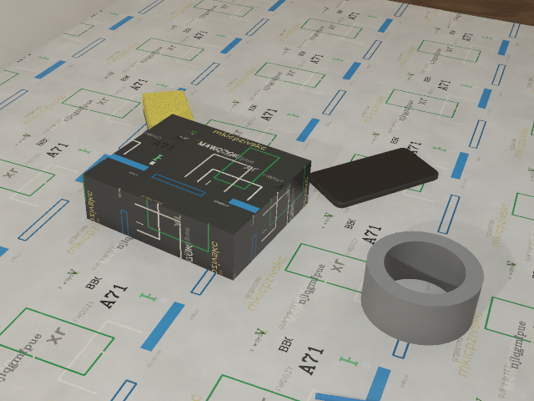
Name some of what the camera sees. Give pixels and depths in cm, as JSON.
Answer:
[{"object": "box", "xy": [198, 193], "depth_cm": 77.9}]

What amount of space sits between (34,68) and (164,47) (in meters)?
0.203

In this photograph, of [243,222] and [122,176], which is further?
[122,176]

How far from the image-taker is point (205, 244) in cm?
75.3

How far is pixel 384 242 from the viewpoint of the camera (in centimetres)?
74.2

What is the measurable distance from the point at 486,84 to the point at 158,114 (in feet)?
1.646

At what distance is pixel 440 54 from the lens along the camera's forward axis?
1230 mm

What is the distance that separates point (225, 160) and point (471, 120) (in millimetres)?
399

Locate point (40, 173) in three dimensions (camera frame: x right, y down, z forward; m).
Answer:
(-0.266, -0.032, 0.901)

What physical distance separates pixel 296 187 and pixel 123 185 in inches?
7.20

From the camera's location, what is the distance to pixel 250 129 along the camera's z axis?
3.302ft

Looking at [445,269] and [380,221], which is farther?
[380,221]

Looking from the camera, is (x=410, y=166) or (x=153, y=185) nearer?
(x=153, y=185)

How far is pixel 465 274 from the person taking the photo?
0.715 metres

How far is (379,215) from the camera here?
0.861m

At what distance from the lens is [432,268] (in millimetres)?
760

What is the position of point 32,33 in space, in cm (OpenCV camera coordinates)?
(-35.5, -25.1, 116.1)

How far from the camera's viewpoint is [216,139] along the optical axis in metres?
0.867
